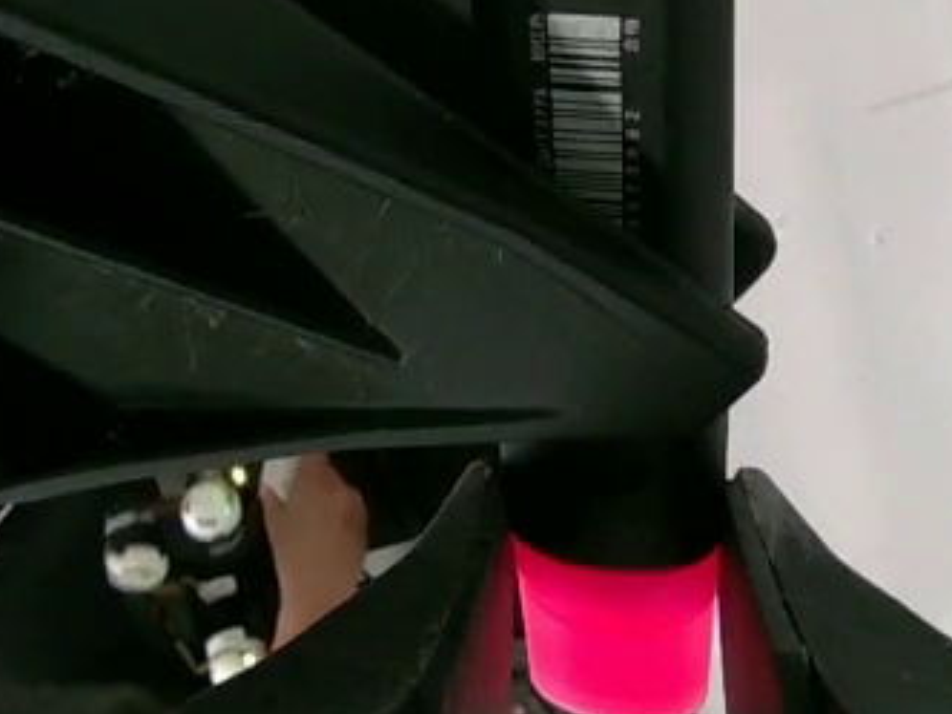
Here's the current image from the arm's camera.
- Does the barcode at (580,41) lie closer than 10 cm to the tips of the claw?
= yes
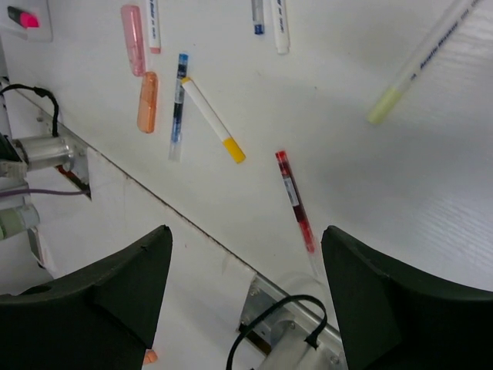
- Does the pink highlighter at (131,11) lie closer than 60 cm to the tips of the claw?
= yes
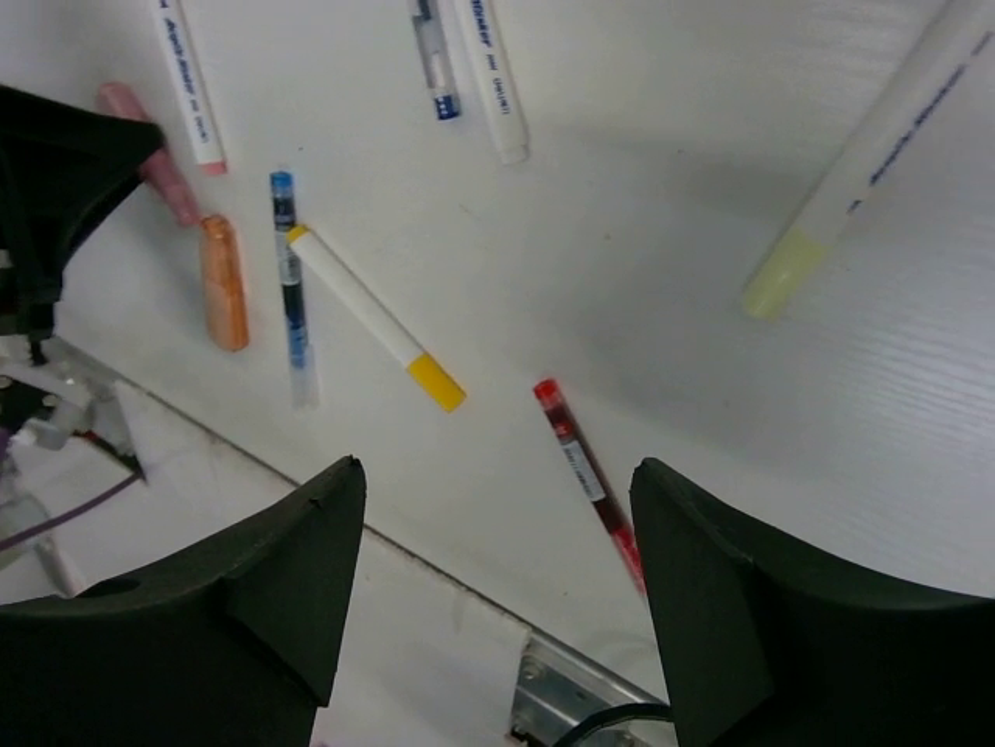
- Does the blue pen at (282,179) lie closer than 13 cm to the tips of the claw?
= no
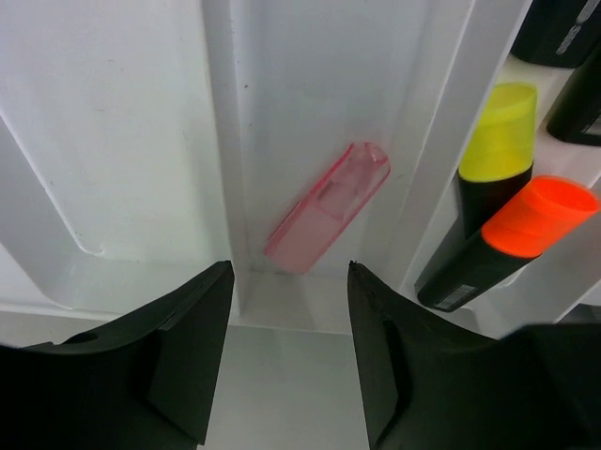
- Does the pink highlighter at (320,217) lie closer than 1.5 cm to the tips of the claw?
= no
